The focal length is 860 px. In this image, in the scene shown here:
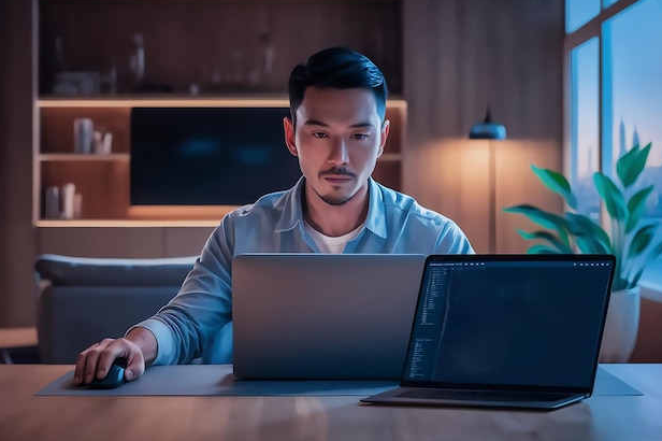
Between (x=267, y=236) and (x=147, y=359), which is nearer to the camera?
(x=147, y=359)

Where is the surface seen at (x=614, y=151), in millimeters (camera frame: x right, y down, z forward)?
(1635, -400, 4976)

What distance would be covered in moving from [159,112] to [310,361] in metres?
4.72

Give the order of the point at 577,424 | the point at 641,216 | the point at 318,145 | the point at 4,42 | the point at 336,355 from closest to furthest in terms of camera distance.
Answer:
the point at 577,424 < the point at 336,355 < the point at 318,145 < the point at 641,216 < the point at 4,42

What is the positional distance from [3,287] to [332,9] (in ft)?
9.69

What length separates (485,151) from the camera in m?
5.93

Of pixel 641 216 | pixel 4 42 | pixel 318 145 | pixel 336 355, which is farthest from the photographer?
pixel 4 42

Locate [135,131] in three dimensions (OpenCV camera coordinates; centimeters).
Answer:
(-135, -61, 595)

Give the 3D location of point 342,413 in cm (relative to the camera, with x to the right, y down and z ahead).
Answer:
(2, 28, 127)

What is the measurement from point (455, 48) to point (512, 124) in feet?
2.12

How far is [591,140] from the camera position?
5429mm

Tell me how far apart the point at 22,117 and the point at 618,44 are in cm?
381

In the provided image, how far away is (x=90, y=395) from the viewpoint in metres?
1.39

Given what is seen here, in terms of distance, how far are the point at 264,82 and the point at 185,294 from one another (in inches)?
170

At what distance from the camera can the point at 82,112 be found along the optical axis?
19.9ft

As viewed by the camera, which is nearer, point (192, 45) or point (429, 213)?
point (429, 213)

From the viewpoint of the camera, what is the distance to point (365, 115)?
191 cm

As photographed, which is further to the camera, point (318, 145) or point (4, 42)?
point (4, 42)

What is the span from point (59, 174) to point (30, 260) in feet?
2.21

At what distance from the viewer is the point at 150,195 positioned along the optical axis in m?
6.02

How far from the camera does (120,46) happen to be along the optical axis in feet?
20.0

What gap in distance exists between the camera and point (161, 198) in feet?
19.8

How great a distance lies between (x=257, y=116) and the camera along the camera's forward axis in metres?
5.97
